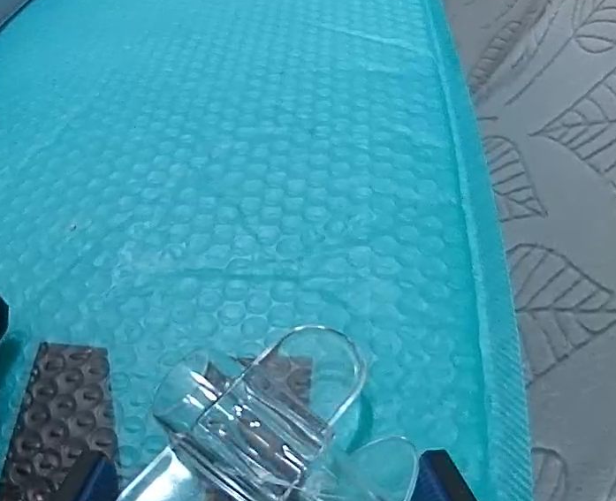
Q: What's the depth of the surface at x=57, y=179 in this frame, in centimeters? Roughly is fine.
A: 20 centimeters
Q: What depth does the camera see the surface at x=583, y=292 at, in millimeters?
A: 257 millimeters
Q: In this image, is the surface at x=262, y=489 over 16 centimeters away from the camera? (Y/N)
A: N
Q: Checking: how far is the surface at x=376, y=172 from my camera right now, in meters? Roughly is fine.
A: 0.19 meters
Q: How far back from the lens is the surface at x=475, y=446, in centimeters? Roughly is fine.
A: 13 centimeters
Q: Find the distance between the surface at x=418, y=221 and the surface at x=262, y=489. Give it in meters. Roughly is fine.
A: 0.11 meters
